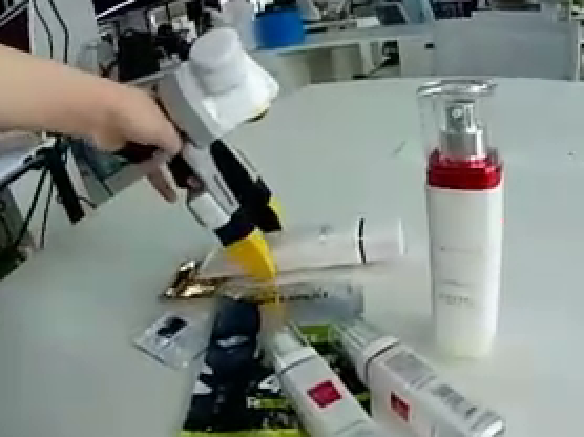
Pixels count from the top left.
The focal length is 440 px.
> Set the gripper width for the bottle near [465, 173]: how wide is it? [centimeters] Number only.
3.7
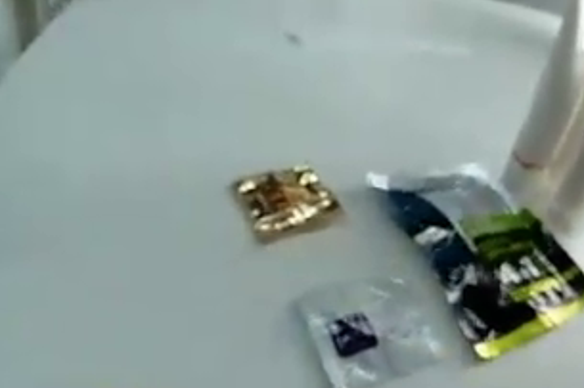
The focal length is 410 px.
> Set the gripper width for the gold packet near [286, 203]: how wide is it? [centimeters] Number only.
6.0
